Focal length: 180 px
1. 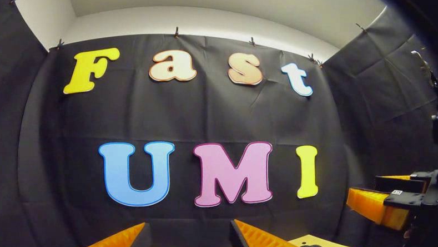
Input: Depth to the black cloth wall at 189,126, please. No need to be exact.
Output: It's roughly 80 cm from the lens.
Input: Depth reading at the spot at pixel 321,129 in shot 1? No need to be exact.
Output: That's 92 cm.
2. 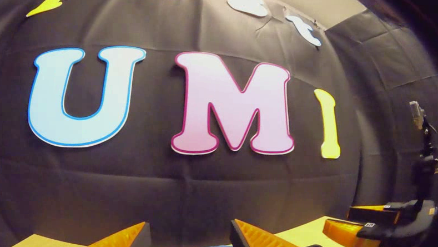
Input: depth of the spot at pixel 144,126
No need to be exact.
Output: It's about 39 cm away.
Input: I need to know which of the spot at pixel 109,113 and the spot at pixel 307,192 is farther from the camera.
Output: The spot at pixel 307,192 is further away.
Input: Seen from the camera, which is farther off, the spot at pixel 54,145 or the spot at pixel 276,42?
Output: It would be the spot at pixel 276,42.
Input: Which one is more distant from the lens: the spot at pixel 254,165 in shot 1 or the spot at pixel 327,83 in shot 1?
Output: I think the spot at pixel 327,83 in shot 1.
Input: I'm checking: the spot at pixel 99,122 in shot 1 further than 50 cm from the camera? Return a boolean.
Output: true
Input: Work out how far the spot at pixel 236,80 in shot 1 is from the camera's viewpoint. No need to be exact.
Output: Depth: 91 cm.
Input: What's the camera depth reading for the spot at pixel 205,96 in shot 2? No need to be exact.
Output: I'd say 44 cm.
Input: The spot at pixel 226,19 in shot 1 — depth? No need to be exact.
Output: Maybe 109 cm.
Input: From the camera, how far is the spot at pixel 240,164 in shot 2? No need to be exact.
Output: The spot at pixel 240,164 in shot 2 sits about 45 cm away.
